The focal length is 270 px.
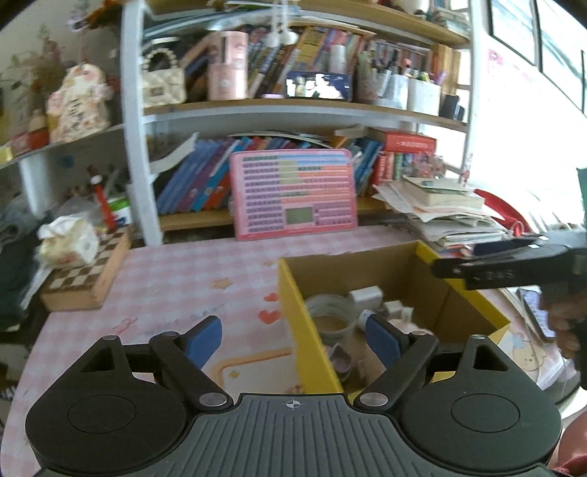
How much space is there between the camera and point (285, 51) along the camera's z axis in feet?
1.812

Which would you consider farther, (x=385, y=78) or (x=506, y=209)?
(x=506, y=209)

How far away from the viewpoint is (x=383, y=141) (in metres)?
0.779

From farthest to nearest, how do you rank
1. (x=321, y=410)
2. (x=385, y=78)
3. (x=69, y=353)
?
(x=385, y=78) > (x=69, y=353) > (x=321, y=410)

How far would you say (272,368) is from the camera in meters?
0.346

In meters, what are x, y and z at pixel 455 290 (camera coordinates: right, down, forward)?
(0.230, 0.053, 0.344)

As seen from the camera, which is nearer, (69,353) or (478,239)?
(69,353)

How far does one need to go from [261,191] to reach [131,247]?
37.2 centimetres

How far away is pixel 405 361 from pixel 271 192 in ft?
2.005

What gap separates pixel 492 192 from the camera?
3.813 feet

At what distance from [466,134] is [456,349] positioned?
881 mm

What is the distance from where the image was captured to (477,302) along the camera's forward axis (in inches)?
11.87

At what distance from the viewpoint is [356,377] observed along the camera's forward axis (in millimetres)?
333

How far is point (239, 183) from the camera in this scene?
632mm

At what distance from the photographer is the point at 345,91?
0.582 metres

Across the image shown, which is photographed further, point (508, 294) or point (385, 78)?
point (385, 78)

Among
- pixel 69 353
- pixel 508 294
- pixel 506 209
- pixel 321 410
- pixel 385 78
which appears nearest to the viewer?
pixel 321 410

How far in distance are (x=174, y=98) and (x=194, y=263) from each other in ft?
1.218

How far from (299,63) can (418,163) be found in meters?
0.487

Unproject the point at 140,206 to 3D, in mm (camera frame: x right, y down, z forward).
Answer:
(-365, -109, 569)

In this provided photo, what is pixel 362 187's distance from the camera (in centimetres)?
79.4

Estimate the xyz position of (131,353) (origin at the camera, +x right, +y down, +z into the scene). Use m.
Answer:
(-0.058, 0.036, 0.081)

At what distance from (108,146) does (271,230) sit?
63.3 centimetres
